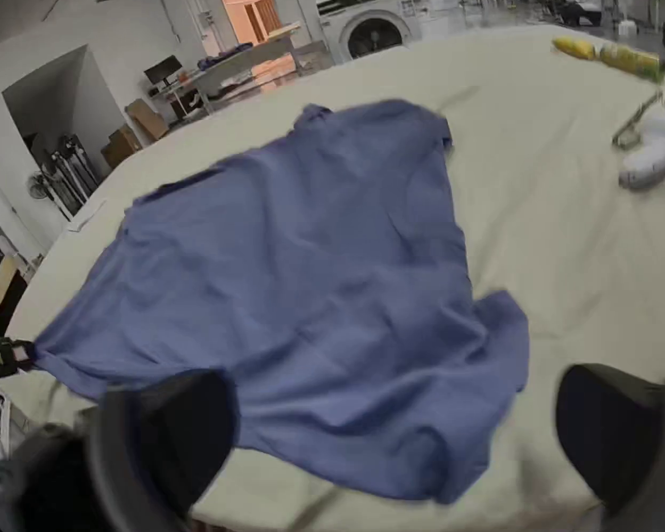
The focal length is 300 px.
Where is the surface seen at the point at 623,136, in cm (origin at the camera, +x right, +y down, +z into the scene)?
(34.1, -14.6, 21.7)

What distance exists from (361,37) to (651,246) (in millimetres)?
2044

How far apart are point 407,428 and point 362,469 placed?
4.0cm

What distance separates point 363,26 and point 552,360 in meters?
2.073

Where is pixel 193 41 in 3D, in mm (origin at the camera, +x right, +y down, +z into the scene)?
(-3256, -4484, 4885)

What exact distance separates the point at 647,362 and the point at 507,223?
167mm

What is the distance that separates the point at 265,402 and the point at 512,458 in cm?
17.0

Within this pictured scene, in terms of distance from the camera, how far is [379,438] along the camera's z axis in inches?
6.87

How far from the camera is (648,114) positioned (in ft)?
0.565

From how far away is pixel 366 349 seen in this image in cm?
20.6

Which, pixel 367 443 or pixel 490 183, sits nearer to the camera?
pixel 367 443

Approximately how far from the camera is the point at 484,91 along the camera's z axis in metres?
0.409

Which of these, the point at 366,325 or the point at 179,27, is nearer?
the point at 366,325

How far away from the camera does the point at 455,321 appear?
0.620 ft

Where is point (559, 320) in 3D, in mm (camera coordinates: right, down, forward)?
(153, 44, 167)

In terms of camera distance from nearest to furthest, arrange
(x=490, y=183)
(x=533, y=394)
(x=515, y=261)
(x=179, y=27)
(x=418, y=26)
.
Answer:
(x=533, y=394)
(x=515, y=261)
(x=490, y=183)
(x=418, y=26)
(x=179, y=27)

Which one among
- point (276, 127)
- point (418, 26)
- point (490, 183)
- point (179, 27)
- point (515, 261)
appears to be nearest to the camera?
point (515, 261)

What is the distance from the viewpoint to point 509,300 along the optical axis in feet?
0.630

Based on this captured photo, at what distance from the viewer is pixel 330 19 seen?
1.460m

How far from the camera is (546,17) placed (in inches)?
113.14

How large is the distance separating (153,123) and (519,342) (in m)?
6.317

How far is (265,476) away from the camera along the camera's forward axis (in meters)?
0.189

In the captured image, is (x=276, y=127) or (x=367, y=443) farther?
(x=276, y=127)
